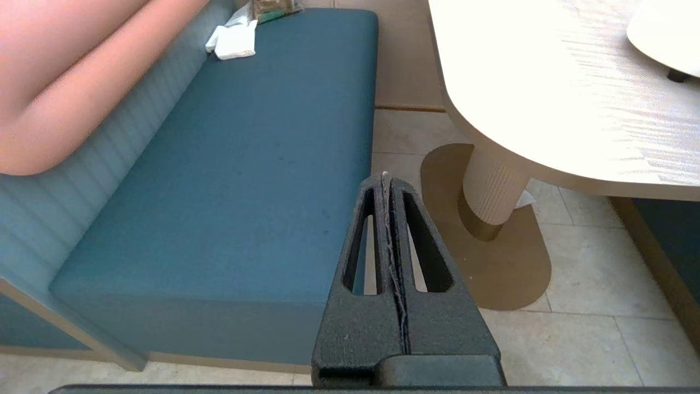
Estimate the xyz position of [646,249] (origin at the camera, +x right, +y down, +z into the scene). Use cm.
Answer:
(98.7, 15.2, 120.7)

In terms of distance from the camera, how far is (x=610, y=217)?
4.381 feet

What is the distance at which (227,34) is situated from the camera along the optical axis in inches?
44.95

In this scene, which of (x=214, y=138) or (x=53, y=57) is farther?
(x=214, y=138)

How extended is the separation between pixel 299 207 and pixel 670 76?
0.573 metres

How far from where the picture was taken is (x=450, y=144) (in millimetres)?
1527

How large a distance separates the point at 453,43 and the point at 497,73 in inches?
3.52

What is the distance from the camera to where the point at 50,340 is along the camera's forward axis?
2.542ft

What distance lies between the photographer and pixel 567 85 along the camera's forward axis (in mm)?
442

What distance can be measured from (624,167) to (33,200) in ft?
2.467

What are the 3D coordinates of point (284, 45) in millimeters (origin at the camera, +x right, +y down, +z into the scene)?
(-216, -493, 1103)

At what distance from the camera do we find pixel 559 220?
132.0 cm

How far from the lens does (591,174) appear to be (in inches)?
13.16

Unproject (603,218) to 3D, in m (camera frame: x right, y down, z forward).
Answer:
(0.931, 0.054, 1.331)

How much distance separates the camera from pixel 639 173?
0.338 meters

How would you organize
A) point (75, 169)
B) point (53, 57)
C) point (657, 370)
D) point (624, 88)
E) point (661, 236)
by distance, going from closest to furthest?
point (624, 88) → point (53, 57) → point (75, 169) → point (657, 370) → point (661, 236)

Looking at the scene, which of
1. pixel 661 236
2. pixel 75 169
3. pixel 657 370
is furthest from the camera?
pixel 661 236

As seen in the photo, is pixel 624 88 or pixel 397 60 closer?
pixel 624 88

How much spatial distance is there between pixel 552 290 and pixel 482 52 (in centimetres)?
93.0

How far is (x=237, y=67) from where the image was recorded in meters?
1.012

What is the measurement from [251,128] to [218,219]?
0.882 feet

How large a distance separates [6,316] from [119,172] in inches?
12.92
